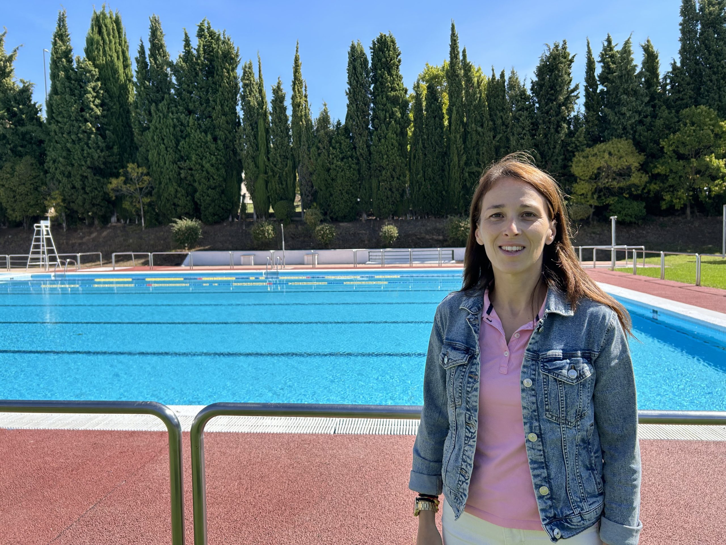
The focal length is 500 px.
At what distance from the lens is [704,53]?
1014 inches

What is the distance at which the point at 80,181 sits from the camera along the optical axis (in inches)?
1092

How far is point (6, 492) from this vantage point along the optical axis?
9.49 feet

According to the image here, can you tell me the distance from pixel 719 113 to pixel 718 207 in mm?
4789

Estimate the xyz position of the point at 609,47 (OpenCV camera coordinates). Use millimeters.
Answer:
(13088, -11914, 26500)

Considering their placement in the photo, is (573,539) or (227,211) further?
(227,211)

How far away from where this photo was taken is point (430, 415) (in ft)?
4.80

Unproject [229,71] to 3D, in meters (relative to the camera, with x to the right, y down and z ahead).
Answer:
(-7.47, -11.28, 28.00)

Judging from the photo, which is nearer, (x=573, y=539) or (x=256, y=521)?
(x=573, y=539)

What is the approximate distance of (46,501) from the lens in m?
2.81

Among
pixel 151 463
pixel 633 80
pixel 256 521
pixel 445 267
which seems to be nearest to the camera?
pixel 256 521

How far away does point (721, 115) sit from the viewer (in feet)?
82.9

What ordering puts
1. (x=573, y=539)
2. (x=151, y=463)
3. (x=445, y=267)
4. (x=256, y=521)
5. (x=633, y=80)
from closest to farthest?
(x=573, y=539) → (x=256, y=521) → (x=151, y=463) → (x=445, y=267) → (x=633, y=80)

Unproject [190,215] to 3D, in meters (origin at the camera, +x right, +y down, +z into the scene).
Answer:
(-9.87, -3.25, 28.55)

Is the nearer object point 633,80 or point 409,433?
point 409,433

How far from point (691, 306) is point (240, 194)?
25208 mm

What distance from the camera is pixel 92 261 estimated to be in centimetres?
2658

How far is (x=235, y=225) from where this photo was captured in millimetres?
29188

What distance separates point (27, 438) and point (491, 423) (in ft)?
12.2

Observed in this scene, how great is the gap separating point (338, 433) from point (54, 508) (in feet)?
5.85

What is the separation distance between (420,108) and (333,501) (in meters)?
27.5

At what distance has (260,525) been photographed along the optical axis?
2547mm

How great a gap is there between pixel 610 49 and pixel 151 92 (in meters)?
25.0
